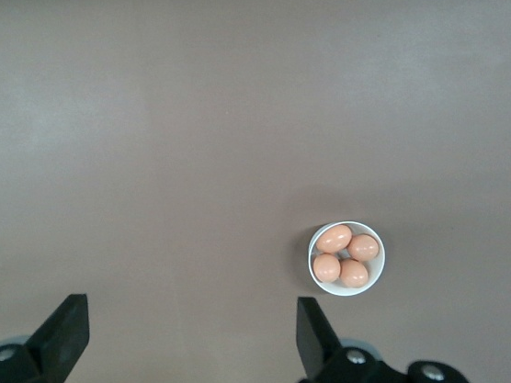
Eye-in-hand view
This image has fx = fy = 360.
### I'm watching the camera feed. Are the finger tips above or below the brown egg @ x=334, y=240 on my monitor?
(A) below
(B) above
(A) below

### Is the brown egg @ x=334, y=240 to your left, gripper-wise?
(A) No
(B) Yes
(A) No

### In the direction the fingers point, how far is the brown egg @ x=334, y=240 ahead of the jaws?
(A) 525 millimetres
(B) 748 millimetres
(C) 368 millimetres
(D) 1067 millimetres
(C) 368 millimetres

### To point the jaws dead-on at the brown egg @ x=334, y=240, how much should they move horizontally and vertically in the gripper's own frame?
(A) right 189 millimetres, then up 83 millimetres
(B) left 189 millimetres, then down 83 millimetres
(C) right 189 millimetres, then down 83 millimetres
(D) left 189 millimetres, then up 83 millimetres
(C) right 189 millimetres, then down 83 millimetres

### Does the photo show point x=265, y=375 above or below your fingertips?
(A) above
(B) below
(B) below

